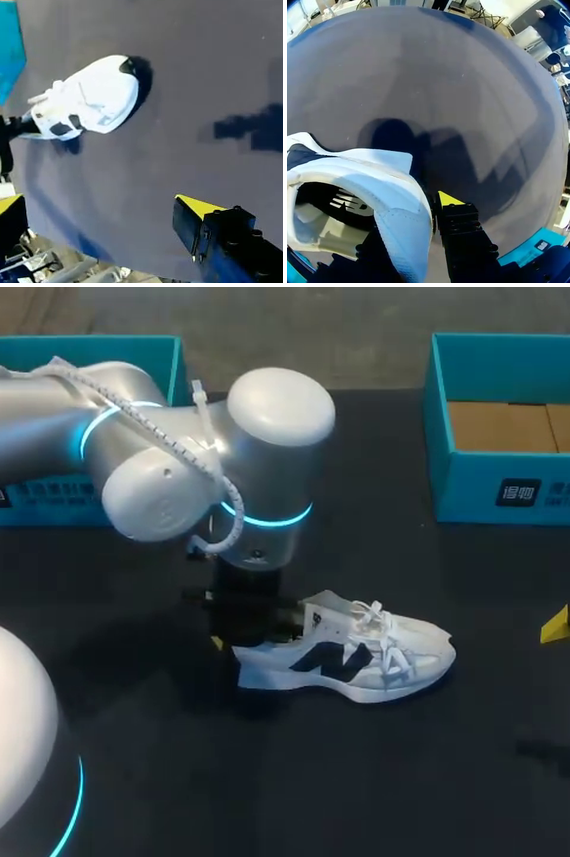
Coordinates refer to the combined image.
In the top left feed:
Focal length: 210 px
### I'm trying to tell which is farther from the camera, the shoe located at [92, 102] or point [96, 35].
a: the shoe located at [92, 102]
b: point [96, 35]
b

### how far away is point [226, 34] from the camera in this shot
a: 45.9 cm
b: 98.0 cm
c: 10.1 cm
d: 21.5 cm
d

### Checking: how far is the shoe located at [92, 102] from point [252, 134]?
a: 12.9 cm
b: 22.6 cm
b

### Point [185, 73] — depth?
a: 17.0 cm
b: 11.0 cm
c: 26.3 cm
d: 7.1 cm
c

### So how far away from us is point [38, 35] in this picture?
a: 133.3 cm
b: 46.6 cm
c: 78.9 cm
b

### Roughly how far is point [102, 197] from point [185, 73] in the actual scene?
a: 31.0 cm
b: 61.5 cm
a

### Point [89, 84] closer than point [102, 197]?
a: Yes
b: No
a

